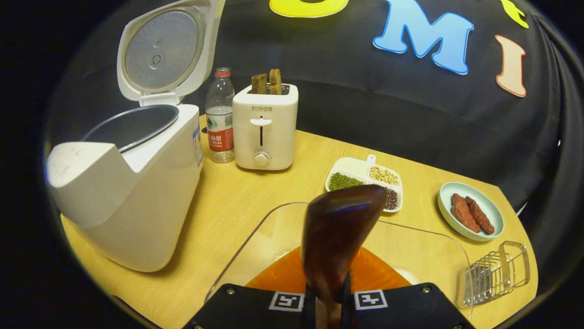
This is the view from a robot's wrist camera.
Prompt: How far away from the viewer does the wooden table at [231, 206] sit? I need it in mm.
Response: 301 mm

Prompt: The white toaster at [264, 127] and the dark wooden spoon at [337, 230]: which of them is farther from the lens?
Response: the white toaster

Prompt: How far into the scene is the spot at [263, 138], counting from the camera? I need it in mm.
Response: 334 mm

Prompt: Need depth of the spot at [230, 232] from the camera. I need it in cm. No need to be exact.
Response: 26 cm

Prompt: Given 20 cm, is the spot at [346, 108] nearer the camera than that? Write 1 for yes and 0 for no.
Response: 0

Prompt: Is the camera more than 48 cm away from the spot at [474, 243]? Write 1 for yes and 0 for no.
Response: 0

